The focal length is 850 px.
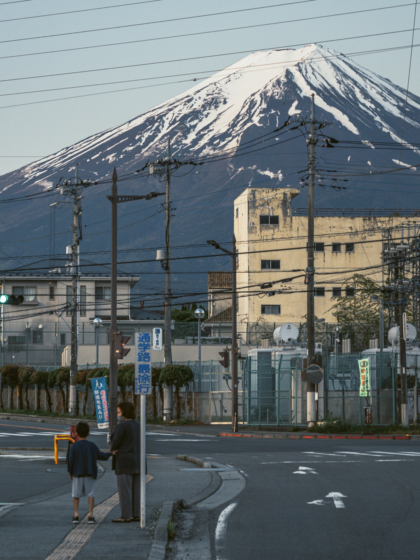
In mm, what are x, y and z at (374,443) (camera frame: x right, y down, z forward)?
(5831, 5802, 30271)

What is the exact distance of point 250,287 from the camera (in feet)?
257

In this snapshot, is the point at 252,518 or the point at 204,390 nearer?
the point at 252,518

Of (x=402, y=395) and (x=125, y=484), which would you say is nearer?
(x=125, y=484)

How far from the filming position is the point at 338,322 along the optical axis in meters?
71.7

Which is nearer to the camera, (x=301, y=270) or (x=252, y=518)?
(x=252, y=518)

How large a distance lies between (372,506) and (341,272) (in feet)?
164

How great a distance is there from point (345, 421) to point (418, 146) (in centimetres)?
2038

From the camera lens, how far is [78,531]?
1071 cm

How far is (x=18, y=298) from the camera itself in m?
35.2

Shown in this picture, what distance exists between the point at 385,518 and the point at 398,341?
3238 centimetres

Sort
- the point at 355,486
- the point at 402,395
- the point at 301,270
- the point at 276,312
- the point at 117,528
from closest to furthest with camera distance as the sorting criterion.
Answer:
the point at 117,528 < the point at 355,486 < the point at 402,395 < the point at 301,270 < the point at 276,312

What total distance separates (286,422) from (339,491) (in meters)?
26.5

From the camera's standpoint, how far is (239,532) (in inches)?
432

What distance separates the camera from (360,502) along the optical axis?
13.6 m

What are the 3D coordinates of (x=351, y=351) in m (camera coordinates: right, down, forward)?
(8.34, 4.25, 50.31)

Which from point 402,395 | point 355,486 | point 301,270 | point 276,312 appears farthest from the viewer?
point 276,312

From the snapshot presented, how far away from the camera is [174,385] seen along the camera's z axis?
149ft

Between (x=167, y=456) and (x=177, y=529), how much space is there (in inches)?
548

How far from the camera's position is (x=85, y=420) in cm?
4739

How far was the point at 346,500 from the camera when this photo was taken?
13881 mm

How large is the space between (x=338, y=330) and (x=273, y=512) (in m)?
51.3

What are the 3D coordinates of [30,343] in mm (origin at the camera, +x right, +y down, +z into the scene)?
(-15671, 5554, 74322)
